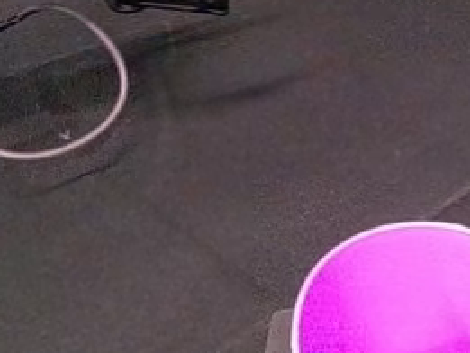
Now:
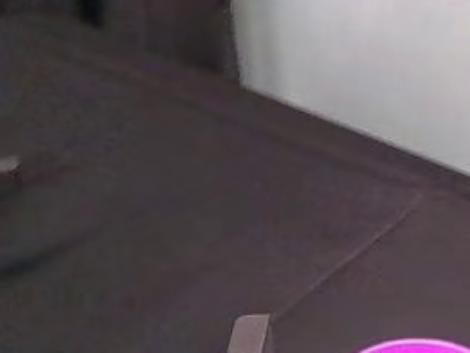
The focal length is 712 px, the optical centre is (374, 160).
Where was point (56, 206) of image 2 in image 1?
[276, 43]
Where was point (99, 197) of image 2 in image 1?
[319, 37]
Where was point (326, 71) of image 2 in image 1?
out of view
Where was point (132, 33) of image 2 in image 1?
out of view
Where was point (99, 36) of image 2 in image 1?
out of view
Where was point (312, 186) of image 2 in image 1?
out of view
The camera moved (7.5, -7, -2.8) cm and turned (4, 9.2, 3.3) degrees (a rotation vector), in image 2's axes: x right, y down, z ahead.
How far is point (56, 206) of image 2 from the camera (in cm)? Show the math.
Same point in image 1: (276, 43)
Lens distortion: small
With the camera's turn undone = (276, 43) rotated by (-4, -9.2, -3.3) degrees = (152, 100)
Parallax in y = 100 - 206 = -106 px
Pixels from centre = 100 - 160 = -60 px
Depth = (focal length × move down - pixels from centre × move ahead) / parallax = (712 × (-7) - (-60) × (-2.8)) / (-106) = (-4984 - 168) / (-106) = -5152 / (-106) = 48.6 cm
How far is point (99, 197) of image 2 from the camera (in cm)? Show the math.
Same point in image 1: (319, 37)
Lens distortion: small
With the camera's turn undone = (319, 37) rotated by (-4, -9.2, -3.3) degrees = (197, 92)
Parallax in y = 92 - 197 = -105 px
Pixels from centre = 92 - 160 = -68 px
Depth = (focal length × move down - pixels from centre × move ahead) / parallax = (712 × (-7) - (-68) × (-2.8)) / (-105) = (-4984 - 190.4) / (-105) = -5174.4 / (-105) = 49.3 cm
